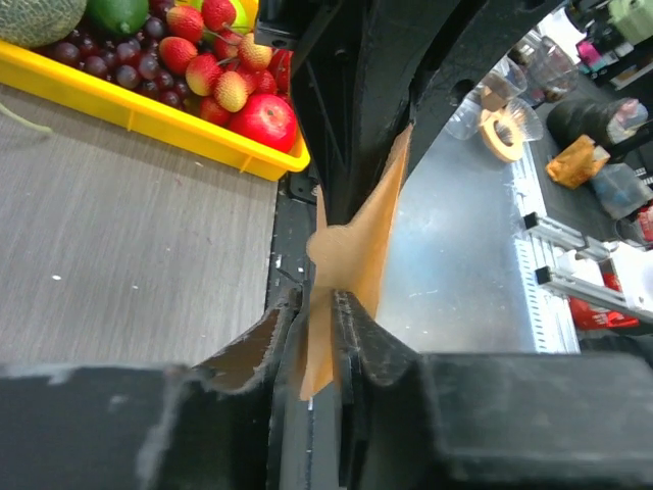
What is the true 3D distance from point (239, 106) to point (312, 77) (millimetres)? Just the number. 290
Between point (135, 71) and point (293, 353), which is nearer the lens? point (293, 353)
What's the depth to point (509, 295) (millimetres)? Just the number. 652
What's the camera's distance to point (419, 35) (millimetres)? Just the number. 111
